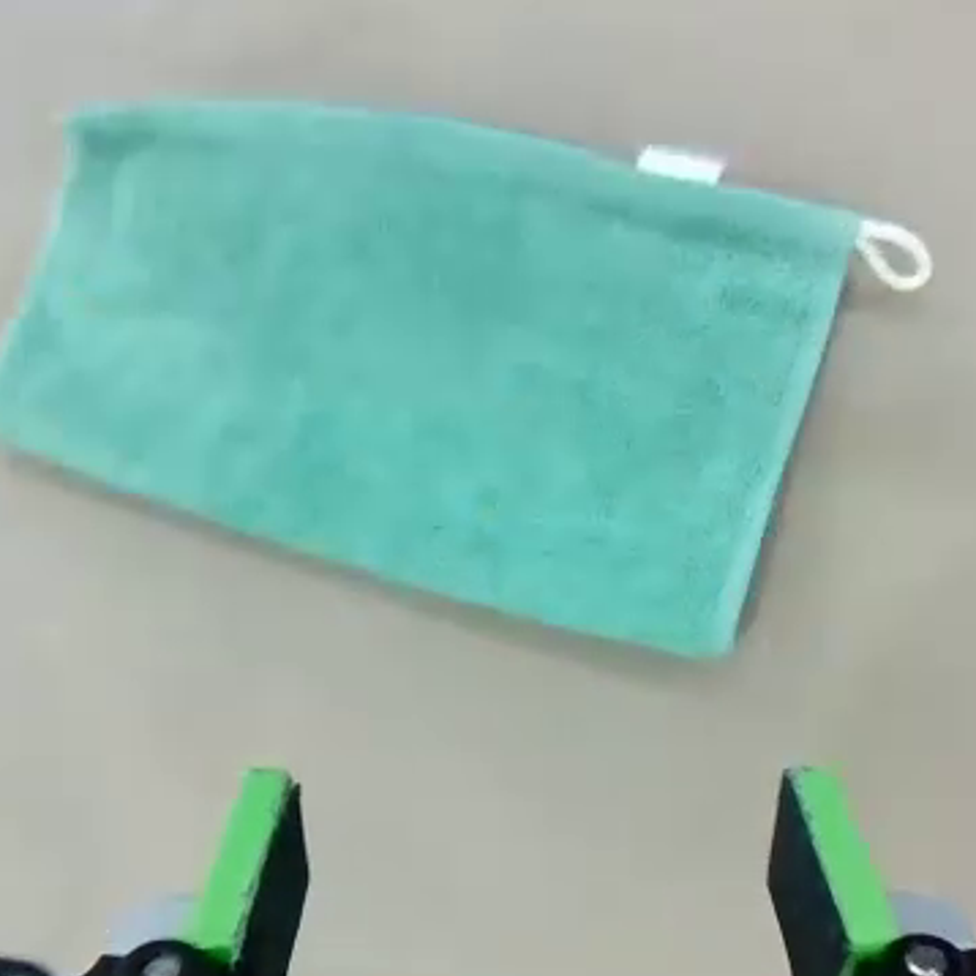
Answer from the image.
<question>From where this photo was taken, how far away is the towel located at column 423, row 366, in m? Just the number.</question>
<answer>0.37</answer>
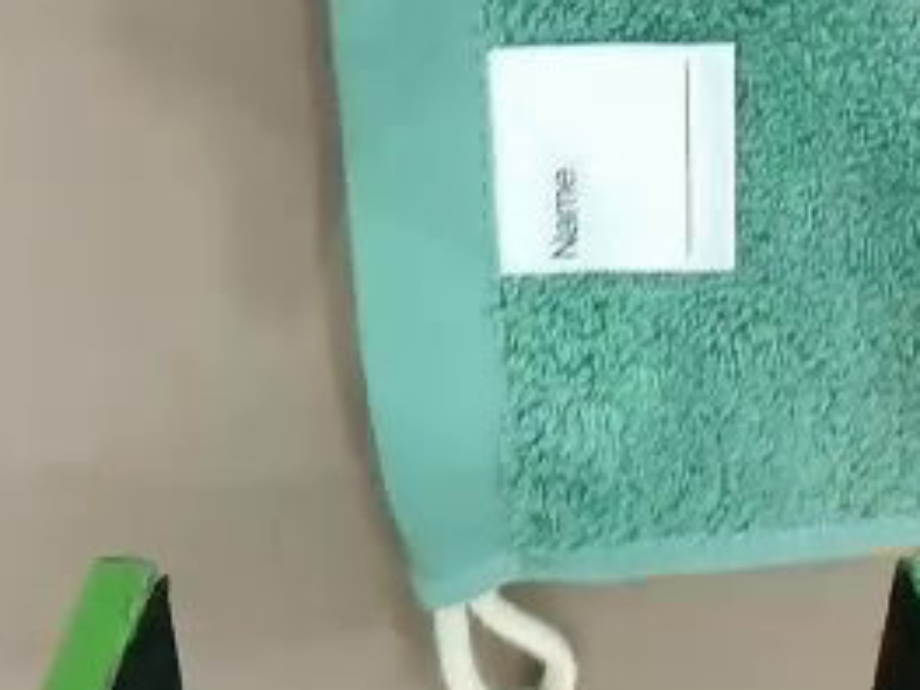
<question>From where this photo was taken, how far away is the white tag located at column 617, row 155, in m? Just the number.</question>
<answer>0.16</answer>
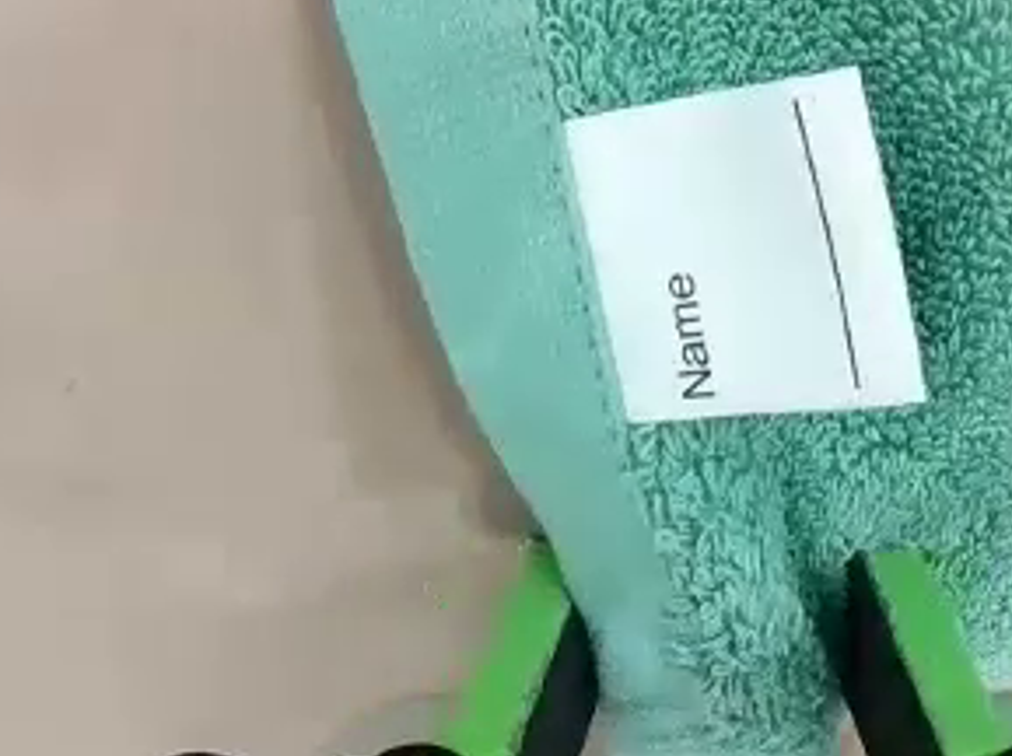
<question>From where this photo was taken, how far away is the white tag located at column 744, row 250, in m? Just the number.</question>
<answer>0.13</answer>
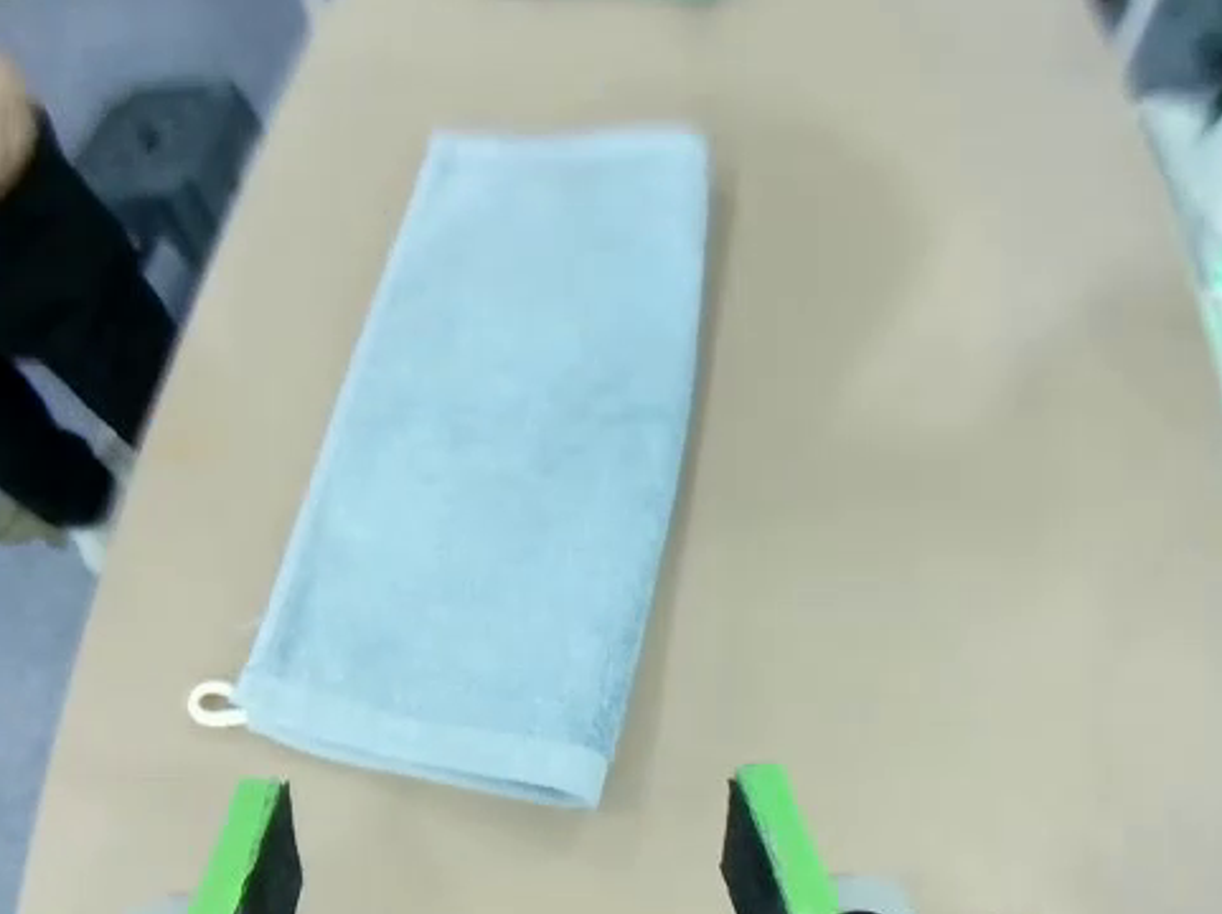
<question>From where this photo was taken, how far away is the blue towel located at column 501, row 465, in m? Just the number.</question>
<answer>0.43</answer>
